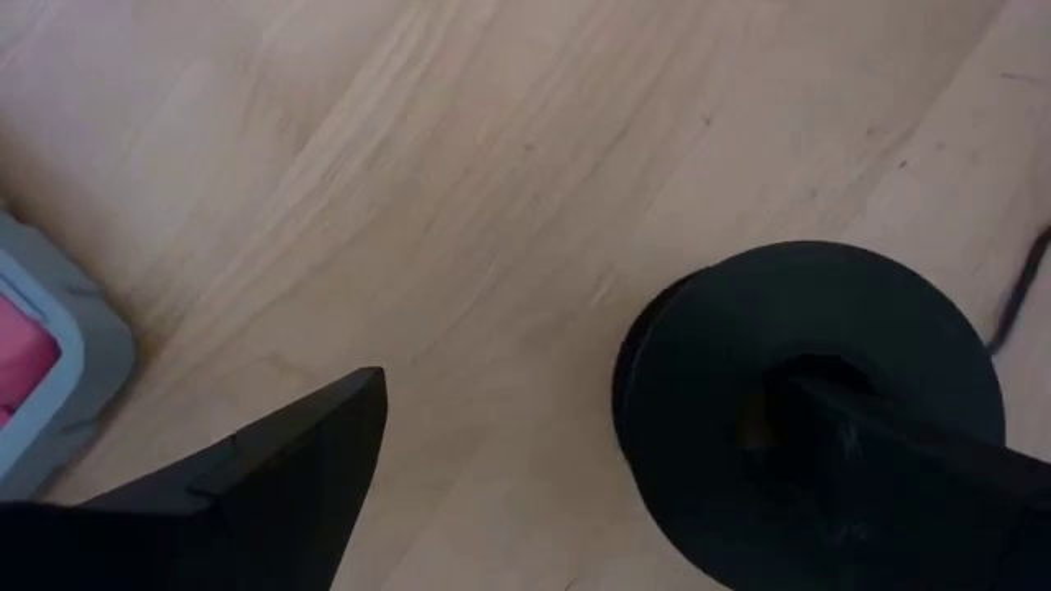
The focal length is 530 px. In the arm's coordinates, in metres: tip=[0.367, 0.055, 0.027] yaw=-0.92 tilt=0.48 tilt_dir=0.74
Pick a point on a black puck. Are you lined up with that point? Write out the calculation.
Black puck: at (772, 370)
Where the gripper would land: (574, 388)
Error right in the picture ≈ 0.037 m
Error up in the picture ≈ 0.004 m
Picture right, in the arm's axes = (cos(yaw), sin(yaw)) = (cos(-0.92), sin(-0.92)) = (0.606, -0.796)
Picture up, in the arm's axes = (-sin(yaw), cos(yaw)) = (0.796, 0.606)
Move = error right · picture right + error up · picture up = 0.037 · (0.606, -0.796) + 0.004 · (0.796, 0.606) = (0.026, -0.027) m
Target = tip + move = (0.367, 0.055) + (0.026, -0.027) = (0.393, 0.028) m
Distance to move = √(0.026² + (-0.027)²) = 0.037 m
Lined up (within 0.02 m)? 0.037 ≥ 0.02, so no
